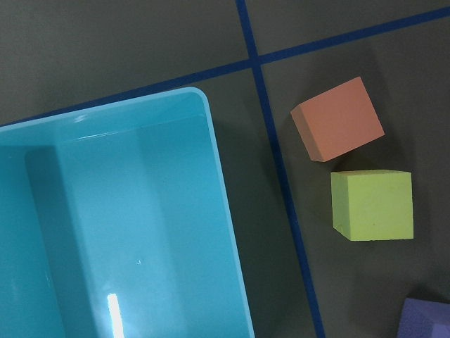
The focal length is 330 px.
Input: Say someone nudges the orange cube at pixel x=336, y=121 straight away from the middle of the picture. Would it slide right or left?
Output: right
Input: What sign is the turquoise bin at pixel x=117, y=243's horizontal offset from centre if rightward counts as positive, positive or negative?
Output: negative
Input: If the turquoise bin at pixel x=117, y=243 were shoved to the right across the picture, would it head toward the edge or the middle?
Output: the middle
